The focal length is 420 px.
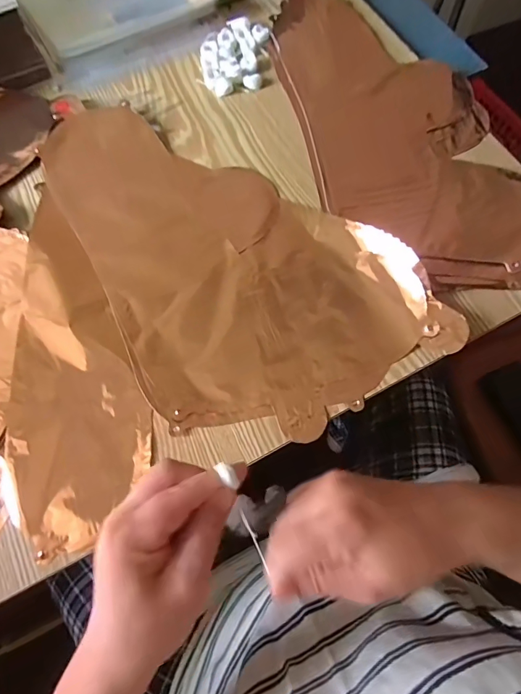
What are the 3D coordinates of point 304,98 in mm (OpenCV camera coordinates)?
(50, -288, 484)

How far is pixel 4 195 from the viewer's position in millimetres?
437

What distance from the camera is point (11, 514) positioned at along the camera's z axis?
13.04 inches

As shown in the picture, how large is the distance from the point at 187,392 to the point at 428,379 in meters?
0.404

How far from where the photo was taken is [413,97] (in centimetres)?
47.7

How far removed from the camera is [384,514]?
0.753 ft

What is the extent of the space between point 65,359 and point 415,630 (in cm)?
34.4

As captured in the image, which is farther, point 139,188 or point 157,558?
point 139,188

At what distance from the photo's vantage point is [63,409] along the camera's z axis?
14.12 inches

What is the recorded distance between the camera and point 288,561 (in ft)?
0.748

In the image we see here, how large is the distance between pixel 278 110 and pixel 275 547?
0.456m

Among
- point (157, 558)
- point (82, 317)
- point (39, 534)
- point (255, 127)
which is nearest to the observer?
point (157, 558)

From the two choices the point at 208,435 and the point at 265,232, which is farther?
the point at 265,232

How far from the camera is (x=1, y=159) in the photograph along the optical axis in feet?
1.478

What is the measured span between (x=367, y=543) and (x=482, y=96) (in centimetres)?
96.3

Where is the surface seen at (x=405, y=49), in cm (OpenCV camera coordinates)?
(17.9, -36.9, 51.8)

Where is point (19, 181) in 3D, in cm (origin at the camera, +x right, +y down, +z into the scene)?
(-25.7, -17.6, 44.5)

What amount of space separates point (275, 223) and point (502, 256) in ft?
0.878

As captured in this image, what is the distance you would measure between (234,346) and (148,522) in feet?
0.596

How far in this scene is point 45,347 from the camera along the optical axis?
0.376 meters

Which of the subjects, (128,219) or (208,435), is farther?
(128,219)

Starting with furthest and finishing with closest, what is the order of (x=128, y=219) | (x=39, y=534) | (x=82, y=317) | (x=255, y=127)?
(x=255, y=127)
(x=128, y=219)
(x=82, y=317)
(x=39, y=534)

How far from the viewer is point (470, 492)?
0.270 meters
